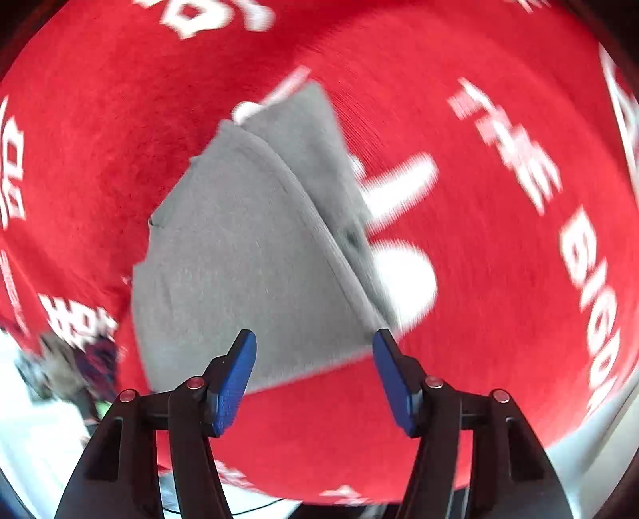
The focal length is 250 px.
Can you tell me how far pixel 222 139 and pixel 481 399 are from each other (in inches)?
11.60

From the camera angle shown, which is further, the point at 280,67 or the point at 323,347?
the point at 280,67

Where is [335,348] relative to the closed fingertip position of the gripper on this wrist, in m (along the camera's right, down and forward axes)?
(0.012, 0.011, 0.019)

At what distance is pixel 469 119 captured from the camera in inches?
4.27

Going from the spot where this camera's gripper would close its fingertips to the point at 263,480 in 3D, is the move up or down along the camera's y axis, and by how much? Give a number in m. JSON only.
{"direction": "down", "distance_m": 0.209}

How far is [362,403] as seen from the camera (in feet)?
0.485

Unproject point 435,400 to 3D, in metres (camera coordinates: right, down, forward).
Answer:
(0.039, 0.042, 0.065)

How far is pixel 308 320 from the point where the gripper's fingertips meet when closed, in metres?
0.032

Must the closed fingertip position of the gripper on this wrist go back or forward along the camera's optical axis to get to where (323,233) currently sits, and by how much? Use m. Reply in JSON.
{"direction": "forward", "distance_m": 0.025}

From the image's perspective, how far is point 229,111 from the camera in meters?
0.252

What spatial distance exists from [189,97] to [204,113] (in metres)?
0.034

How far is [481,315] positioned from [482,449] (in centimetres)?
7.6

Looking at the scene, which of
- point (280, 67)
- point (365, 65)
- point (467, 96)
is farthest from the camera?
point (280, 67)

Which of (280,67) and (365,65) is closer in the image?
(365,65)

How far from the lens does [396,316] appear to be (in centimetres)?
13.7

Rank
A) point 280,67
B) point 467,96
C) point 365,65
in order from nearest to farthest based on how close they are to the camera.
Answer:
1. point 467,96
2. point 365,65
3. point 280,67

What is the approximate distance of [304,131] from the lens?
0.171 metres

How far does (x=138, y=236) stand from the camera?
1.156 feet

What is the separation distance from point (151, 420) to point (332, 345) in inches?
4.44

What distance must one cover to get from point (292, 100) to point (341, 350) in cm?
20.6

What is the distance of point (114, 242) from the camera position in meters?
0.327

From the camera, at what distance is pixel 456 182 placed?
11.8cm

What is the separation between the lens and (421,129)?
12.5 cm

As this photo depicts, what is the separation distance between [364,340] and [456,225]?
0.084m

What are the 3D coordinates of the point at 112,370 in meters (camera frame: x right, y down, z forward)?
(-0.657, 0.320, 0.551)

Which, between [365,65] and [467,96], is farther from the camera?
[365,65]

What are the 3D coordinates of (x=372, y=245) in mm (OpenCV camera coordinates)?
(35, -16, 147)
